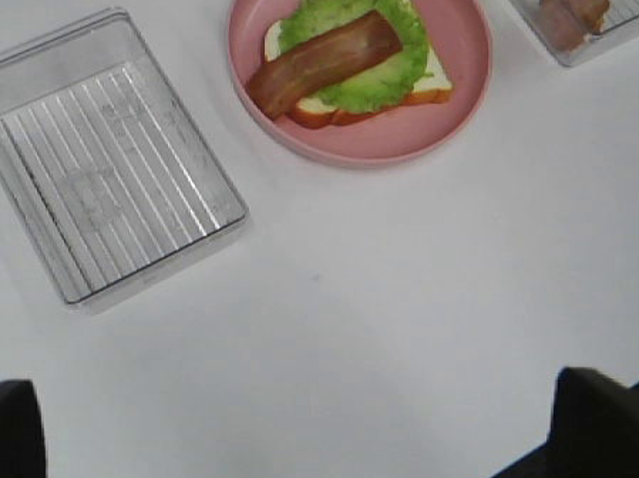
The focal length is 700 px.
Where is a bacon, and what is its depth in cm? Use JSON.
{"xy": [339, 54], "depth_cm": 52.9}
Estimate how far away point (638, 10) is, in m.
0.611
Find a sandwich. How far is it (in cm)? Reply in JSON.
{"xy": [339, 19], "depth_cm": 55.1}
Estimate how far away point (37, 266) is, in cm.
49.2
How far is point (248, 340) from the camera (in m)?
0.483
